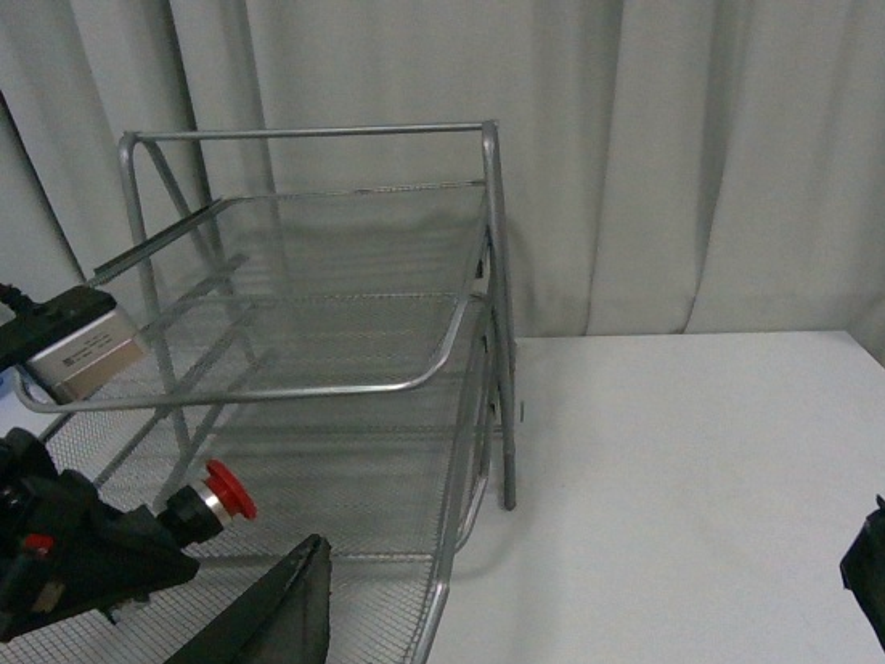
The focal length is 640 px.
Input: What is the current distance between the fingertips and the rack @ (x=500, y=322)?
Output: 376 mm
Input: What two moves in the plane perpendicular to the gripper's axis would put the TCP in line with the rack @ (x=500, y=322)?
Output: 20 mm to the left; 120 mm down
